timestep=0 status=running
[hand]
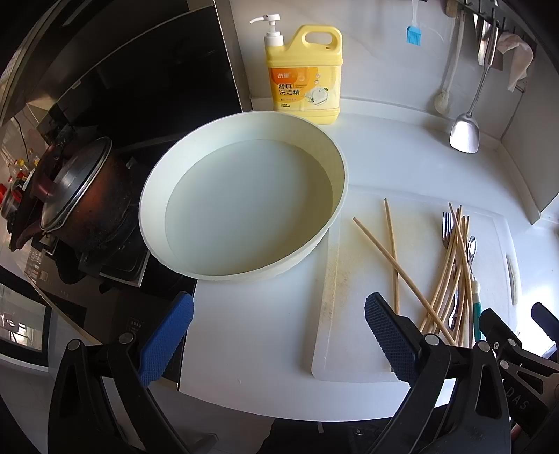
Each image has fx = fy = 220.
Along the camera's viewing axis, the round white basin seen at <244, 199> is 30.6 cm out.
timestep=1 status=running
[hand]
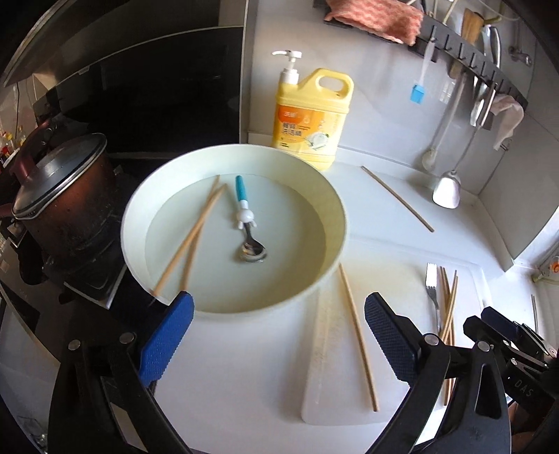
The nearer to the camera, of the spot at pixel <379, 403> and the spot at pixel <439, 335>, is the spot at pixel <379, 403>.
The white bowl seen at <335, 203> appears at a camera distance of 28.4 cm.
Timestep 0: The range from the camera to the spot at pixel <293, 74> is 30.4 cm.
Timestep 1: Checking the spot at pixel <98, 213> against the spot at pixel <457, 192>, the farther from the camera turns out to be the spot at pixel <457, 192>.
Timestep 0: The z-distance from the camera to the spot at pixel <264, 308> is 25.2 cm.
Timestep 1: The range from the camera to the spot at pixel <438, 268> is 30.2 cm.
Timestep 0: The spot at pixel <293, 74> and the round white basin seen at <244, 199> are 24.5 cm apart.
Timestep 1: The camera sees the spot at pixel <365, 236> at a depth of 34.3 cm.
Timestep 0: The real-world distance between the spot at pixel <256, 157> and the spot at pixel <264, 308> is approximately 24.0 cm.
